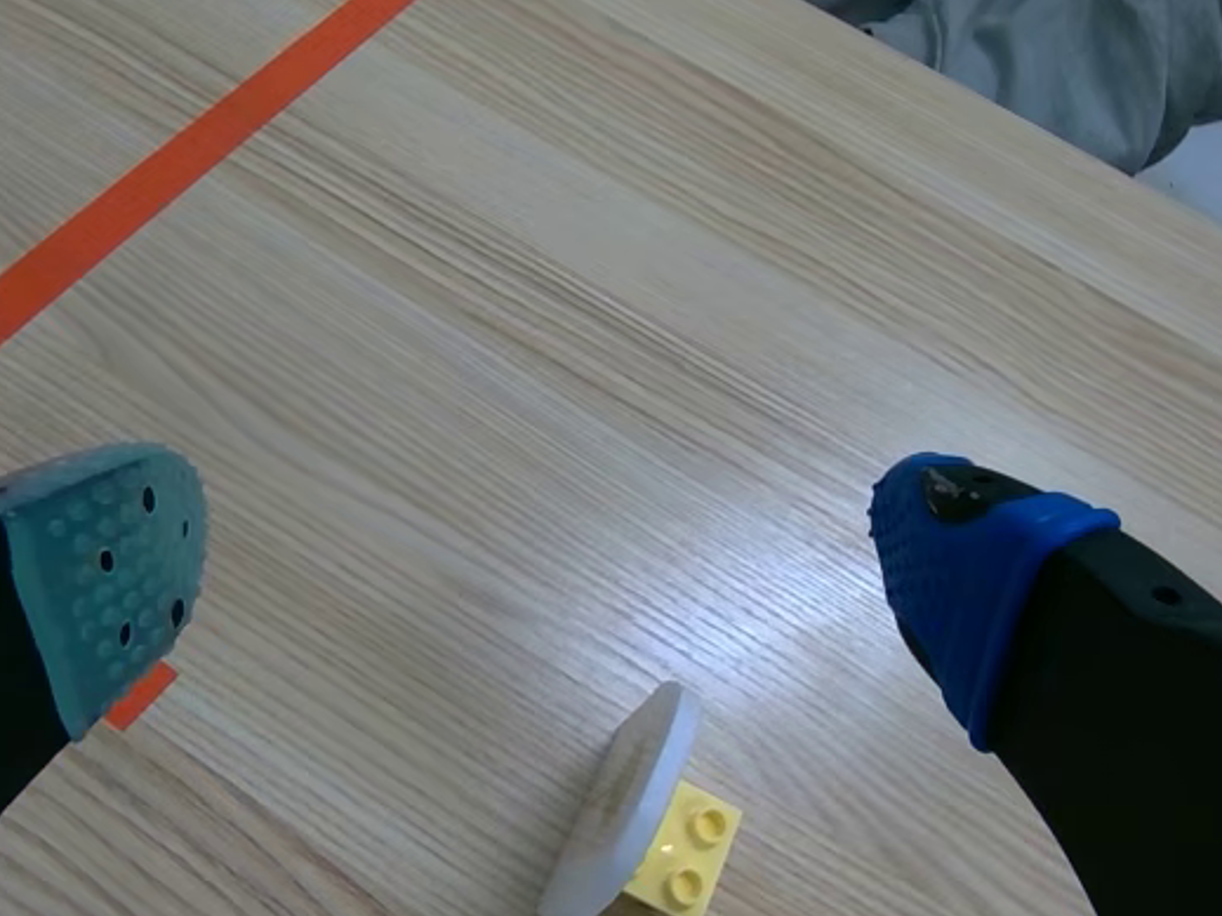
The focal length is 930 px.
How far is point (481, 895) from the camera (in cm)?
24.6
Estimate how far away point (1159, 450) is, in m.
0.348
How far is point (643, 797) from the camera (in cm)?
17.8
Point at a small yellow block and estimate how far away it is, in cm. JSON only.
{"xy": [674, 879], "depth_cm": 22.9}
